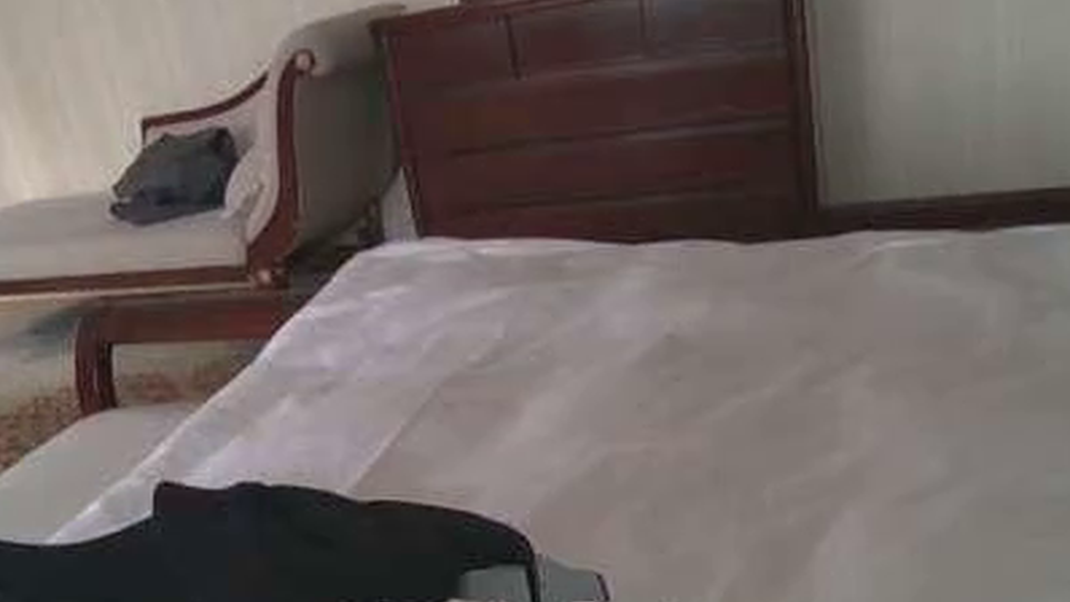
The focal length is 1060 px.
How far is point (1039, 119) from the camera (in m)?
2.945
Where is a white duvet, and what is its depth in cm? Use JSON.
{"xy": [1033, 466], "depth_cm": 75.0}
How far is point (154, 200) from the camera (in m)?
3.319
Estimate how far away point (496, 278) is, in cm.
136.2
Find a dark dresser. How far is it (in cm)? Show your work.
Location: (603, 103)
Endpoints: (396, 113), (806, 88)
Span in pixels = sqrt((806 - 396)^2 + (113 - 88)^2) = 411 px
True span ≈ 112.8 cm
Distance from the camera = focal length * true span / span in pixels = 1060 * 112.8 / 411 = 290.9 cm
